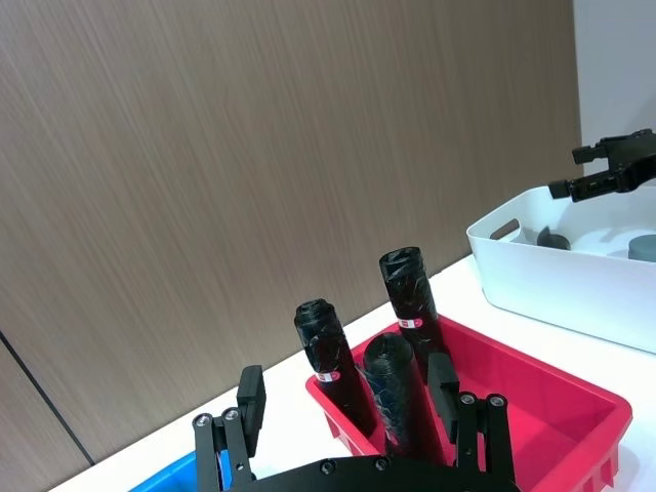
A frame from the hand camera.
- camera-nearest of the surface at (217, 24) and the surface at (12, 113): The surface at (12, 113)
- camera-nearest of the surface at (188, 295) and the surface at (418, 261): The surface at (418, 261)
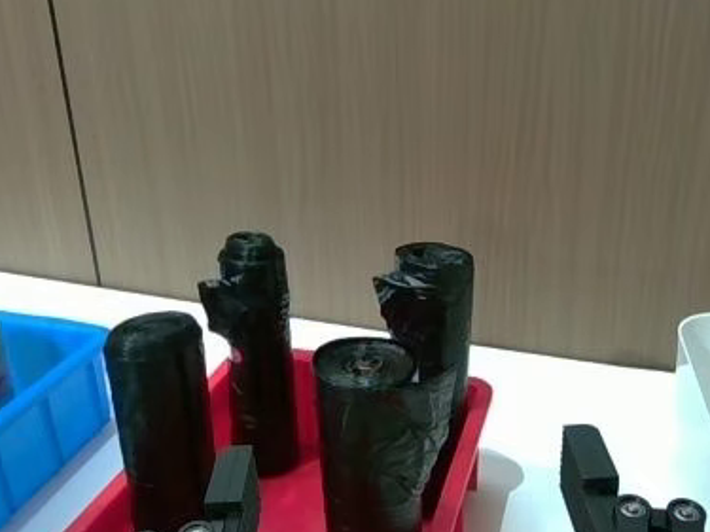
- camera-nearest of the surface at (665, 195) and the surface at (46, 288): The surface at (665, 195)
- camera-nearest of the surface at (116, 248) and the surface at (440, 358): The surface at (440, 358)
